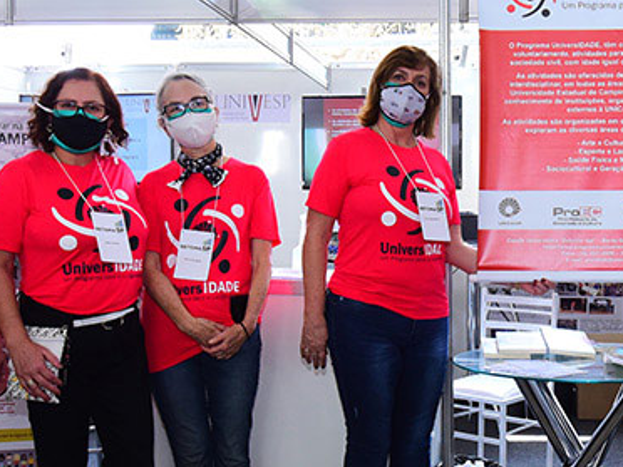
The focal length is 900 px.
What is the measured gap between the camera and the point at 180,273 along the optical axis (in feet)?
9.28

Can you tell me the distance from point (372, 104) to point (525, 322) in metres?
3.63

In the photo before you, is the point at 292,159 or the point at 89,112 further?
the point at 292,159

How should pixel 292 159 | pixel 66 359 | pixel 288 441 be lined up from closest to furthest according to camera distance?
pixel 66 359 < pixel 288 441 < pixel 292 159

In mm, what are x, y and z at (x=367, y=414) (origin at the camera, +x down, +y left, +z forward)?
(549, -173, 2732)

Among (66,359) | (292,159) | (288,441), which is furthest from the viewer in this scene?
(292,159)

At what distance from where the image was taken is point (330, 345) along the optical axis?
9.24ft

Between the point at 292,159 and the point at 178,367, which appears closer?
the point at 178,367

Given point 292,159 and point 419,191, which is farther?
point 292,159

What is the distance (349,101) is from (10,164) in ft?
15.1

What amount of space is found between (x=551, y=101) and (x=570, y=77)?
98 mm

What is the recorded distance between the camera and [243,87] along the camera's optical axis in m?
7.96

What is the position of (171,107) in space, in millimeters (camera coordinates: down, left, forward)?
(-376, 403, 2892)

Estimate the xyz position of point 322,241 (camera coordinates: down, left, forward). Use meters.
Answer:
(0.03, -0.04, 2.79)

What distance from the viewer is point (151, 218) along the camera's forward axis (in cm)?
292

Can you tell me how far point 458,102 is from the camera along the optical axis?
21.4 ft

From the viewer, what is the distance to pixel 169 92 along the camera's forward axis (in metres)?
2.91

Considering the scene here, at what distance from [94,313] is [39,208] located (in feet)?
1.06

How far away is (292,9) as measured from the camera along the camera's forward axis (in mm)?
5398

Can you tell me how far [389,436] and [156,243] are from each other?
925 mm

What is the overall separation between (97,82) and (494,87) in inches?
47.0

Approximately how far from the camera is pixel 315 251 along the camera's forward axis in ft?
9.15

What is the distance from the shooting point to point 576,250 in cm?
281
